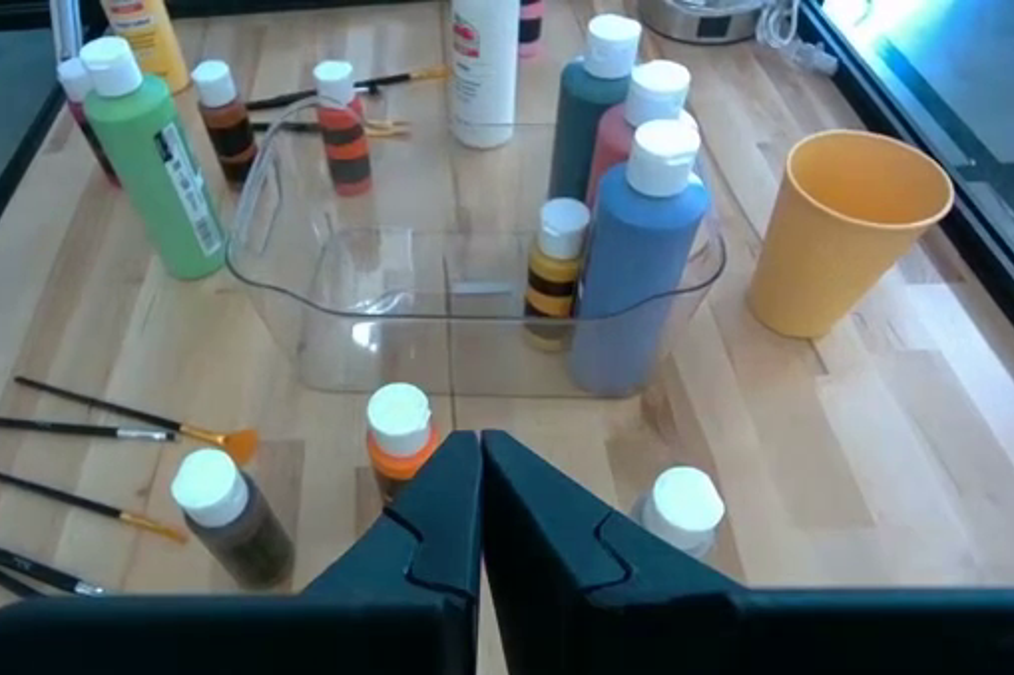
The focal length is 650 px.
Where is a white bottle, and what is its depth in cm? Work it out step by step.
Position in the image: (475, 40)
Opposite edges: (455, 74), (516, 74)
Span in pixels = 516 - 455 = 61 px
Real span ≈ 4.8 cm
Depth = focal length × real span / span in pixels = 650 × 4.8 / 61 = 51.1 cm
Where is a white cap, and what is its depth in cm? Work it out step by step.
Position in the image: (106, 56)
Opposite edges: (98, 38), (124, 94)
Span in pixels = √((124 - 98)² + (94 - 38)²) = 62 px
Real span ≈ 3.4 cm
Depth = focal length × real span / span in pixels = 650 × 3.4 / 62 = 35.6 cm
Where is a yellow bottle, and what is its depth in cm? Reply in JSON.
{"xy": [150, 46], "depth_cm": 59.1}
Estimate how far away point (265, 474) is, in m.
0.37
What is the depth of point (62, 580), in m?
0.34
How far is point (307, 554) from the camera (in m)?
0.34
